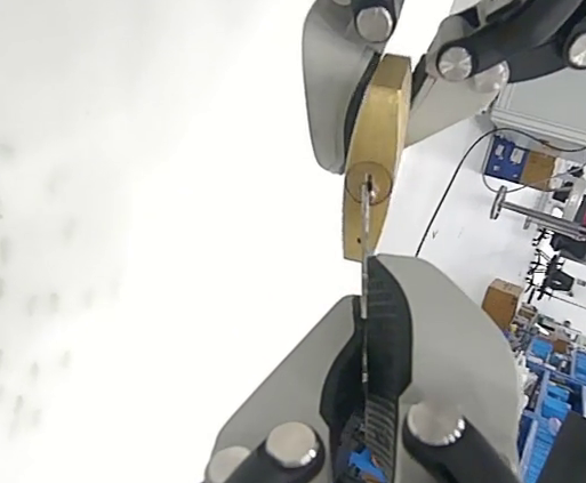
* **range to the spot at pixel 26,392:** 9.0 in.
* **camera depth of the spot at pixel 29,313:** 8.6 in.
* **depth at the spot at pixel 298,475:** 3.2 in.
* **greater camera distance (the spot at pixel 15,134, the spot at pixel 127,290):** The spot at pixel 127,290.
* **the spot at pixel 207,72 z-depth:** 10.3 in.
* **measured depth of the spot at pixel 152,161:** 9.8 in.
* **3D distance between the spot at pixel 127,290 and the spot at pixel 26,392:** 2.4 in.
